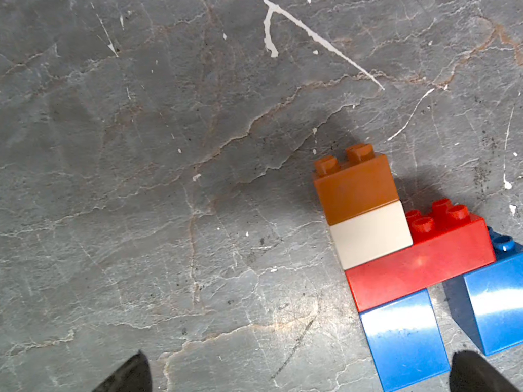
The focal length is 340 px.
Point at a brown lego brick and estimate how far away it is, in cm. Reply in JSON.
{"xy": [355, 183], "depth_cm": 13.9}
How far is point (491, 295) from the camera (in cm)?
14.7
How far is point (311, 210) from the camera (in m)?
0.172
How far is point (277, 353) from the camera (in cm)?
18.0
